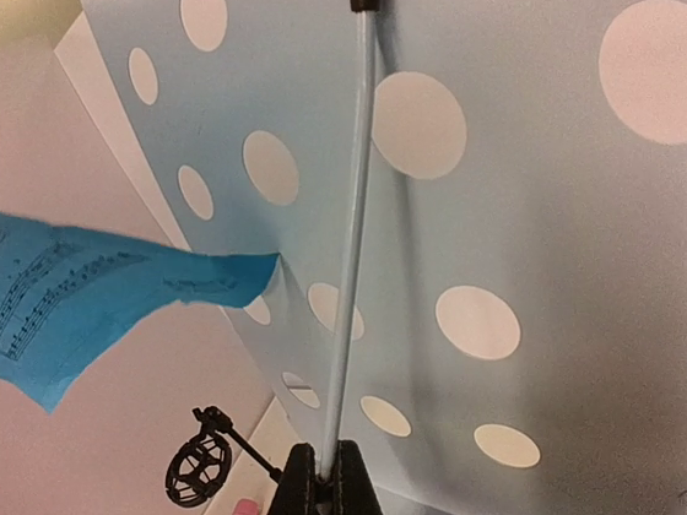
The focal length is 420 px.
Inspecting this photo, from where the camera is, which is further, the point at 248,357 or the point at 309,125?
the point at 248,357

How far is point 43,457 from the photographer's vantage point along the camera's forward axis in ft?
1.669

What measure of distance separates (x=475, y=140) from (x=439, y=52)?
0.016 metres

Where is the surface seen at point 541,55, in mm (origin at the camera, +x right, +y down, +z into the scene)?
(29, -29, 52)

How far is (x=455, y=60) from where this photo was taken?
2.38 inches

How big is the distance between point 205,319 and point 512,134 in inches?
34.52

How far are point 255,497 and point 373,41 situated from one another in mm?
850

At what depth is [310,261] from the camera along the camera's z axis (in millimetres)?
114

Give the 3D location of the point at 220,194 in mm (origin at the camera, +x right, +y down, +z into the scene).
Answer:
(-37, -19, 122)

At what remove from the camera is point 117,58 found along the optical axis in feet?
0.379

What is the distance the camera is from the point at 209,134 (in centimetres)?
11.0

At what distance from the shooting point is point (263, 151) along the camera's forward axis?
0.102m

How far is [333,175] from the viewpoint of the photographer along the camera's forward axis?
0.092 metres

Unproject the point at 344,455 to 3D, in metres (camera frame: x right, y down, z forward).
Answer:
(0.000, 0.043, 0.085)

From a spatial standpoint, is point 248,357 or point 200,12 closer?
point 200,12

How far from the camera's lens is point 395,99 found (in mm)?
71

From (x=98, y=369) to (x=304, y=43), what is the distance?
73.9 centimetres

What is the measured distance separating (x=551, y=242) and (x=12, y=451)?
0.747 m

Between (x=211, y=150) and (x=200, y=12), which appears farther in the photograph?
(x=211, y=150)

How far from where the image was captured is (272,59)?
8.4cm

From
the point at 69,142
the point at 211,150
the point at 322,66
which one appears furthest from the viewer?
the point at 69,142

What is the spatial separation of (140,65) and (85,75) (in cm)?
73.4

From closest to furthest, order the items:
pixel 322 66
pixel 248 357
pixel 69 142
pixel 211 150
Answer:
pixel 322 66 < pixel 211 150 < pixel 69 142 < pixel 248 357
